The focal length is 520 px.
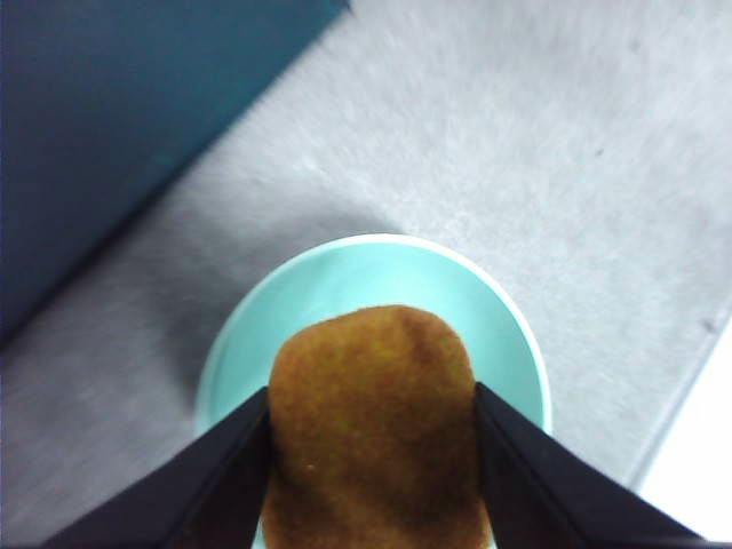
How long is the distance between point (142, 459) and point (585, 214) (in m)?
0.236

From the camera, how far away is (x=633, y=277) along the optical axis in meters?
0.270

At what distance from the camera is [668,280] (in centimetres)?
27.4

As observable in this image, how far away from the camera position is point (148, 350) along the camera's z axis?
21.5 cm

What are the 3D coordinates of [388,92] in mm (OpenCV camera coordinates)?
(7, -92, 260)

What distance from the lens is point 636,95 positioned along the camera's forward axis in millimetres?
292

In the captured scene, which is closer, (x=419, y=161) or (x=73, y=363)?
(x=73, y=363)

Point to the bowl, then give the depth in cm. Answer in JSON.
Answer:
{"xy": [344, 275], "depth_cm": 20.5}

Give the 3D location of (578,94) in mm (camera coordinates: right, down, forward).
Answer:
(110, -98, 284)

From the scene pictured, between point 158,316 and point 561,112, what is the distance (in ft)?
0.739

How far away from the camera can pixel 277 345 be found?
213 millimetres

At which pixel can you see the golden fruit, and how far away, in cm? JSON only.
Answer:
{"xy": [373, 422], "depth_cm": 10.5}

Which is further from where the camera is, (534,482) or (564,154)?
(564,154)

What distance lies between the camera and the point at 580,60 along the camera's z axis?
288 mm

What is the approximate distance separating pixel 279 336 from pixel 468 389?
11.5 centimetres

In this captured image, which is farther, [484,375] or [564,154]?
[564,154]

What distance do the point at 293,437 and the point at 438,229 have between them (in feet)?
0.533

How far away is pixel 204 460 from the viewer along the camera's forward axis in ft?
0.288

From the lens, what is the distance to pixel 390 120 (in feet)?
0.845
